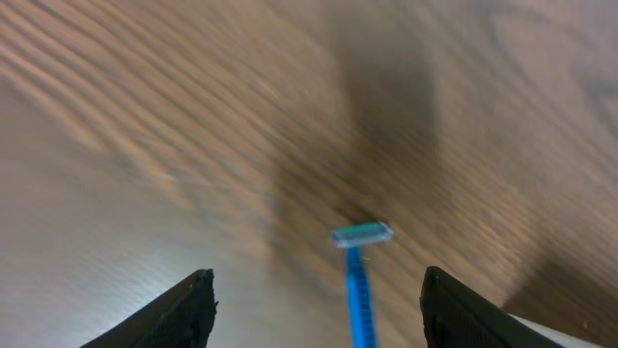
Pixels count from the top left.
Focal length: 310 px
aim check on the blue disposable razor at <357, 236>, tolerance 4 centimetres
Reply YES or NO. NO
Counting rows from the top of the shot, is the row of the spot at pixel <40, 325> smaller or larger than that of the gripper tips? The row number is larger for the spot at pixel <40, 325>.
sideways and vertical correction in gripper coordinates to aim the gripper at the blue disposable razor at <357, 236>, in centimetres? Go 2.9 centimetres right and 4.8 centimetres down.
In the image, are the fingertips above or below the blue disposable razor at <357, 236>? In the image, the fingertips are below the blue disposable razor at <357, 236>.
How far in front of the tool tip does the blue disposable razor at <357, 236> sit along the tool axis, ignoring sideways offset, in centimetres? 8.8 centimetres in the pointing direction.
